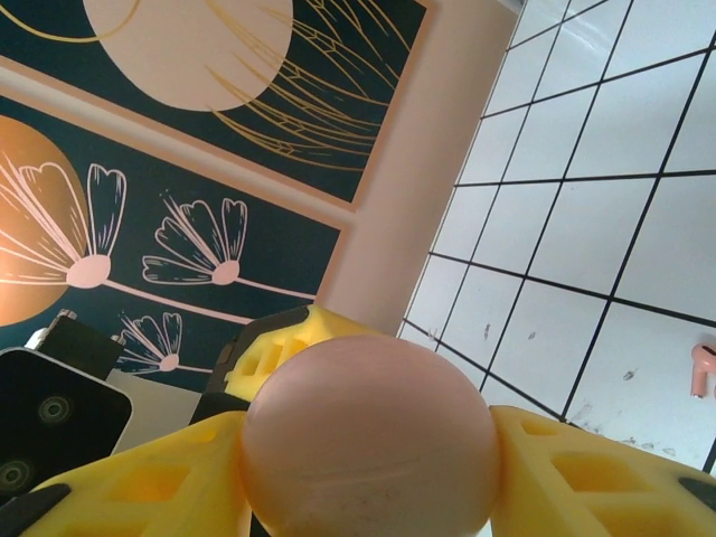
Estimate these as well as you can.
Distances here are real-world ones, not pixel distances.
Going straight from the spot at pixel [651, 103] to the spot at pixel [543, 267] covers 16.0cm.
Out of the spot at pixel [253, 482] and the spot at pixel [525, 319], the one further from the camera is the spot at pixel [525, 319].
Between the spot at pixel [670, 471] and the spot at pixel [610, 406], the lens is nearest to the spot at pixel [670, 471].
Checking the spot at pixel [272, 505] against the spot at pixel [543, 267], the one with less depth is the spot at pixel [272, 505].
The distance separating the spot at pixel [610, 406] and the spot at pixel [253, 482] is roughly 30.9cm.
